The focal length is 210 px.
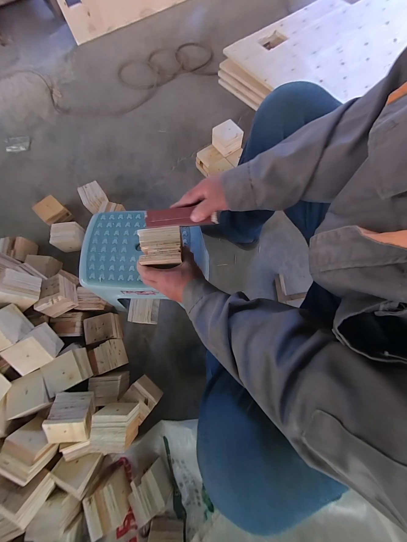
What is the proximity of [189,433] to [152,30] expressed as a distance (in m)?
2.171

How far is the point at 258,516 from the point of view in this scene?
8.22 inches

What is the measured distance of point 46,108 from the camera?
1.133m

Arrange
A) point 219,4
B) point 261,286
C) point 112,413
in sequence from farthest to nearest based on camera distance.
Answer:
point 219,4, point 261,286, point 112,413

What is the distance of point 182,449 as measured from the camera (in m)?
0.622

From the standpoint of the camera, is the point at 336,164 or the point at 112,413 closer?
the point at 336,164

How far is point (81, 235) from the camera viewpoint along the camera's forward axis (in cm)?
79.2

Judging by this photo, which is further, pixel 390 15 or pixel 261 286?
pixel 390 15

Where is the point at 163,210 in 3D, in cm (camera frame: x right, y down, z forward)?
(-8.2, -12.3, 42.2)

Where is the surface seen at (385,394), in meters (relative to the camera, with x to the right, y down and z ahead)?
(0.129, 0.088, 0.147)

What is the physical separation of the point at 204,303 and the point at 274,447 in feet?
0.695

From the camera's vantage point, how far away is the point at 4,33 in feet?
4.231

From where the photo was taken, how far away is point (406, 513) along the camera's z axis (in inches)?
5.13

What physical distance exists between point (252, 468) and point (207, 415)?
0.266 feet

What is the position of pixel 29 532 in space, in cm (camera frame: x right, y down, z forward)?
(-49.4, 74.1, 58.3)

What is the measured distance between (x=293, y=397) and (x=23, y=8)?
2428mm

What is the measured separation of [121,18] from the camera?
1341 millimetres

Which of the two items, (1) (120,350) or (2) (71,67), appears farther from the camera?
(2) (71,67)

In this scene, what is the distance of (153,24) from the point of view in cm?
134.8

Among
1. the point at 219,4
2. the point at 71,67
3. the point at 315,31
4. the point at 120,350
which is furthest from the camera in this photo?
the point at 219,4

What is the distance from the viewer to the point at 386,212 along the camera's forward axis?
22.1 cm

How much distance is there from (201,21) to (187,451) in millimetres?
2339

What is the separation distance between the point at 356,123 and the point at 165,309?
0.695 m
